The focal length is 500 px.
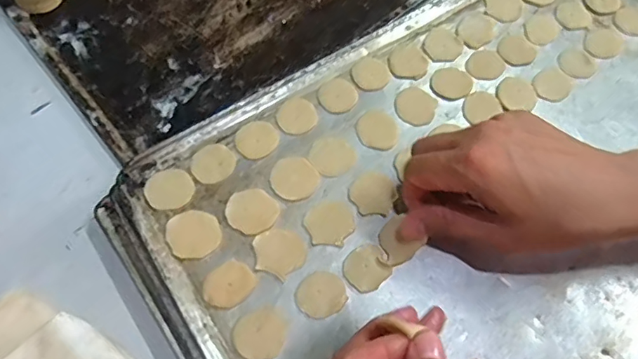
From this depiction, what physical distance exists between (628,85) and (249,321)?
0.348 metres

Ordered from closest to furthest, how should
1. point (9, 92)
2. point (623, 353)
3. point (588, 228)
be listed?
point (588, 228), point (623, 353), point (9, 92)

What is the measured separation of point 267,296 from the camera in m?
0.330

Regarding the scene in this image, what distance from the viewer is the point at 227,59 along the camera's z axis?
446 mm

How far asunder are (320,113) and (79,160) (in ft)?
0.631

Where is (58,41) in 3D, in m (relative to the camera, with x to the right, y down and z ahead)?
(-0.225, -0.122, 0.456)

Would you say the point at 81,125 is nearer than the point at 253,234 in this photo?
No

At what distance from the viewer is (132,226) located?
35.5 centimetres

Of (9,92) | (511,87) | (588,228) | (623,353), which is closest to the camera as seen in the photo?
(588,228)

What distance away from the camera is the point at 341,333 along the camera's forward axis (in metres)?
0.320

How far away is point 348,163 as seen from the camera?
36.6cm

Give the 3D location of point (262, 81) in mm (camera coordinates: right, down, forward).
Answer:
(-47, -86, 435)

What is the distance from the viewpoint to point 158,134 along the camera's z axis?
41.6cm

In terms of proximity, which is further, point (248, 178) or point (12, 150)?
point (12, 150)

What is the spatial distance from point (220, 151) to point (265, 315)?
0.122 metres

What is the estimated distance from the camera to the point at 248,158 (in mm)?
368

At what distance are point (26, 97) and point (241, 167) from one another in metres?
0.205

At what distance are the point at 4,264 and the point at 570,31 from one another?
1.565 feet

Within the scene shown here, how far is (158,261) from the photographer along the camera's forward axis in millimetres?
339

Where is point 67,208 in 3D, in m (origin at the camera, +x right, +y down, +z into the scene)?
(-0.184, 0.020, 0.395)

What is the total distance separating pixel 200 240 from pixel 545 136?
0.231m

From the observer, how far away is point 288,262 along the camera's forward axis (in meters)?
0.338
